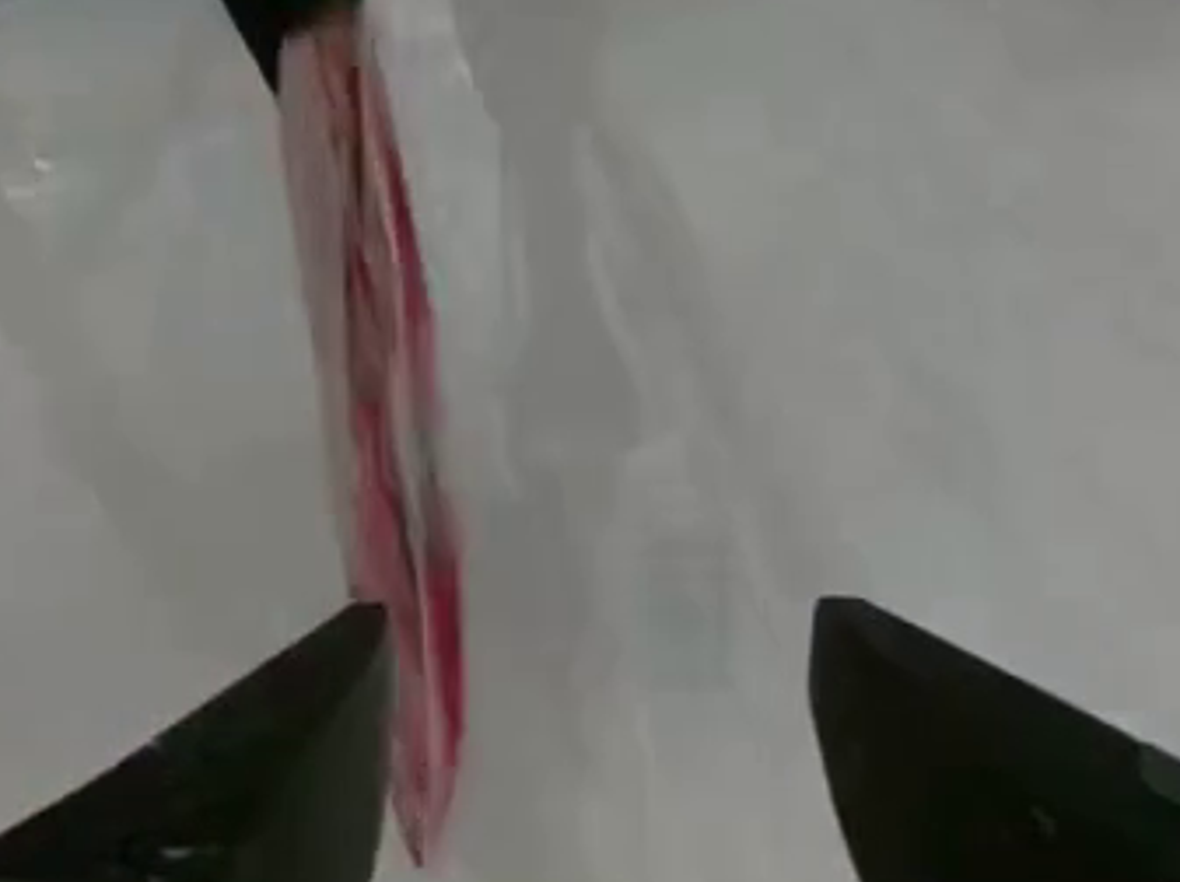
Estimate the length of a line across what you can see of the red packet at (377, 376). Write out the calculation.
Real span ≈ 16.1 cm
Endpoints: (324, 14), (444, 821)
Span in pixels = √((444 − 324)² + (821 − 14)²) = 816 px
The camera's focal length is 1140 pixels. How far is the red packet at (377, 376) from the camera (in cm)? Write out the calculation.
Distance = focal length × real span / span in pixels = 1140 × 16.1 / 816 = 22.5 cm
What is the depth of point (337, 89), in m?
0.22
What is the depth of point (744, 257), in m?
0.32
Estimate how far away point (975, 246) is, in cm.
30.3
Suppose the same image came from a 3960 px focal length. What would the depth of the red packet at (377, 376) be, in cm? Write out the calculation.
Distance = focal length × real span / span in pixels = 3960 × 16.1 / 816 = 78.1 cm
